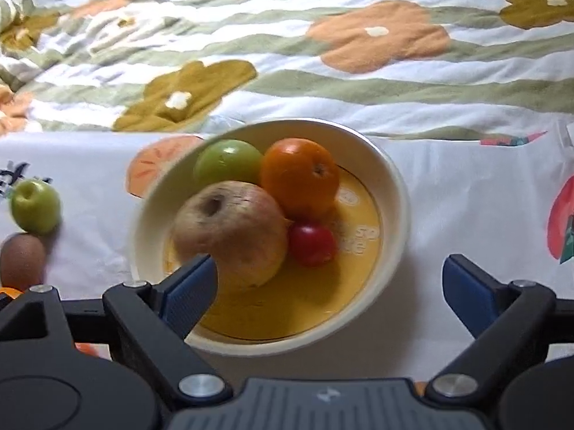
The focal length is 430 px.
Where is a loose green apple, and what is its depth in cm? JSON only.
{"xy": [35, 206], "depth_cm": 32.4}
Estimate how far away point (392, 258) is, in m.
0.250
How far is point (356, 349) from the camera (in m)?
0.246
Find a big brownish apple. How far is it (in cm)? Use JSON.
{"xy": [232, 234], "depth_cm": 23.8}
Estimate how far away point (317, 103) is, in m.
0.715
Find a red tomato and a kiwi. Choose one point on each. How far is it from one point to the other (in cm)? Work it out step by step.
Red tomato: at (313, 243), depth ≈ 27.2 cm
Kiwi: at (24, 258), depth ≈ 29.4 cm
Offset across the image ≈ 25.1 cm
Depth offset = 29.4 - 27.2 = 2.2 cm
Straight-line distance = √(offset across the image² + depth offset²) = √(25.1² + 2.2²) = 25.2 cm
